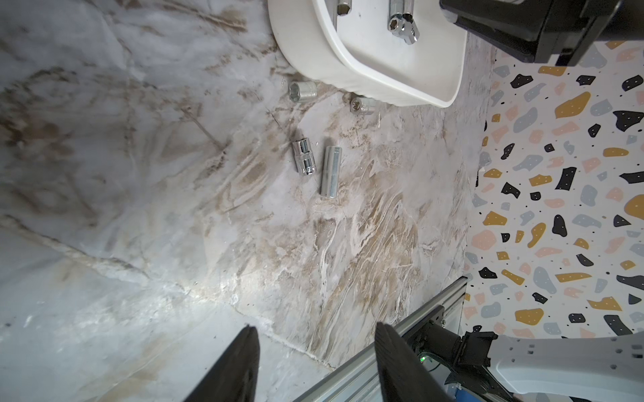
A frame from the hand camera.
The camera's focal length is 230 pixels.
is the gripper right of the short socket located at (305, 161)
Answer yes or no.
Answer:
yes
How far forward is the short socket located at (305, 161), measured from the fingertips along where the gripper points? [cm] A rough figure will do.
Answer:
13
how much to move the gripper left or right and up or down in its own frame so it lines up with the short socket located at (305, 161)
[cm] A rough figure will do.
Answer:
left: 1, then up: 3
